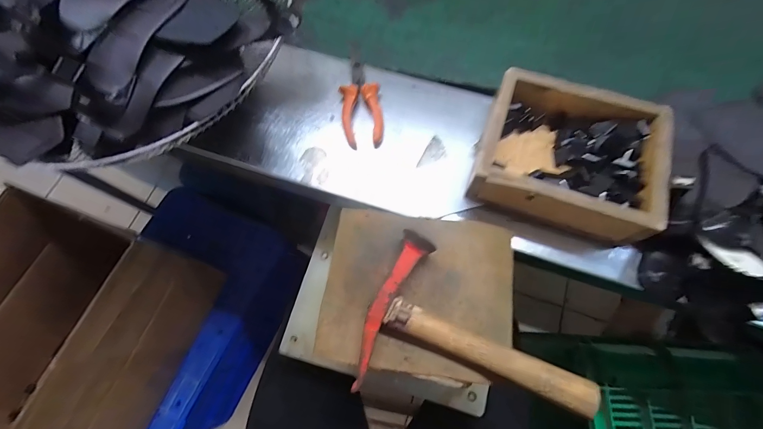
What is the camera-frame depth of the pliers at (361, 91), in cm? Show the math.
Edges: (353, 46), (377, 148)
True size across the view ≈ 13.8 cm
Size in the image = √((377 - 353)² + (148 - 46)²) = 105 px
Focal length ≈ 330 px
Depth = focal length × true size / size in the image = 330 × 13.8 / 105 = 43.4 cm
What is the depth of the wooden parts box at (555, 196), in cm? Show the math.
Edges: (479, 141), (669, 191)
True size across the view ≈ 22.3 cm
Size in the image = √((669 - 479)² + (191 - 141)²) = 196 px
Depth = focal length × true size / size in the image = 330 × 22.3 / 196 = 37.5 cm
